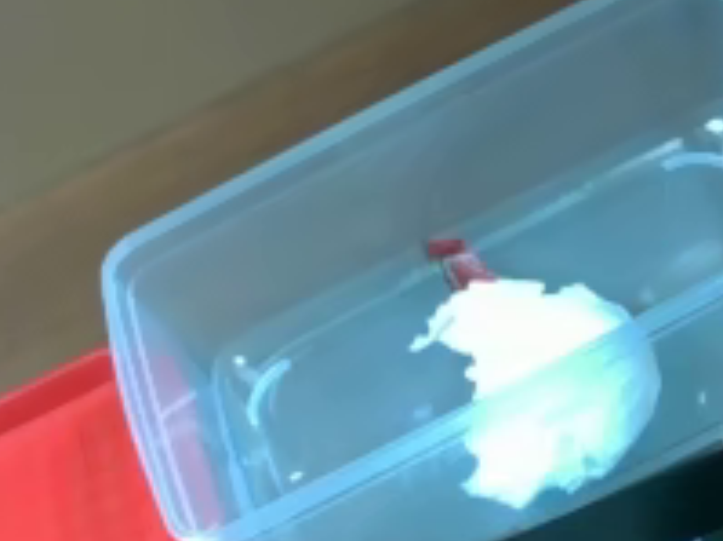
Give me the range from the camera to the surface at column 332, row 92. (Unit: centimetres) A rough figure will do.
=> 74
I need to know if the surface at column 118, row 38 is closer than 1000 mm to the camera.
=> Yes.
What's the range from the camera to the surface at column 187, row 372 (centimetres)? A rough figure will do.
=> 55
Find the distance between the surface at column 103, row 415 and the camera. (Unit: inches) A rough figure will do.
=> 24
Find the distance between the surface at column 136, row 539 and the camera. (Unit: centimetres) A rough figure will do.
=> 56
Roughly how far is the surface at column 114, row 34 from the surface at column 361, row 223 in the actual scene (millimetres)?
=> 252
